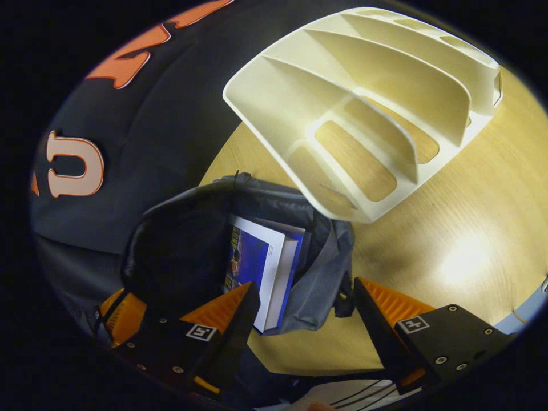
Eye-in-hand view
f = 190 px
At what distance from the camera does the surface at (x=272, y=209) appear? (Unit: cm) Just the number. 29.9
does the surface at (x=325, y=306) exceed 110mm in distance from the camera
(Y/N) Y.
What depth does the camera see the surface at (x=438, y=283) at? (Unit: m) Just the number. 0.128
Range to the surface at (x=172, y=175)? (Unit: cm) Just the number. 50.2
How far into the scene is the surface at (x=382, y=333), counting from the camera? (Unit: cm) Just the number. 6.2
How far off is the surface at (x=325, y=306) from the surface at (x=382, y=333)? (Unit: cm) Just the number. 16.7
